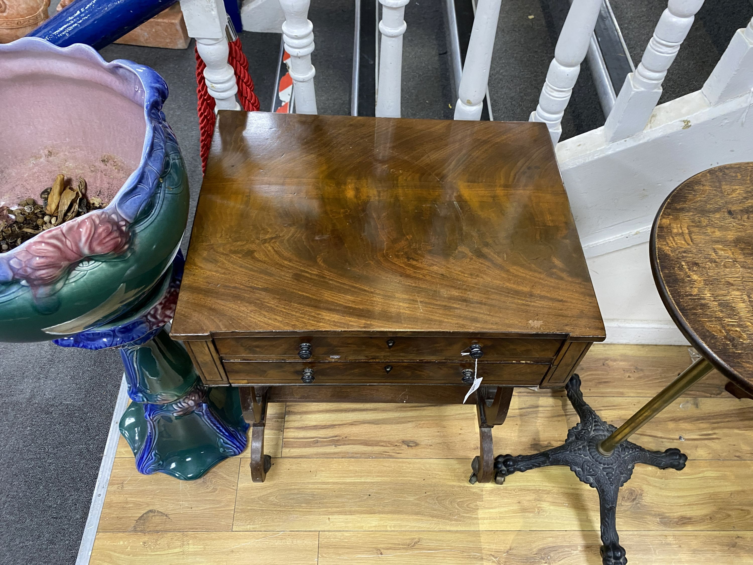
object width the ceramic pedestal stand at [169, 392] ... 226 mm
the wooden table top at [382, 232] len ... 572 mm
the lower drawer at [381, 372] maximum length ... 492 mm
length of the upper drawer at [386, 347] ... 495 mm
proximity winner the ceramic pedestal stand at [169, 392] vs the upper drawer at [386, 347] ... the upper drawer
the wooden table top at [382, 232] distance to camera ... 1093 mm
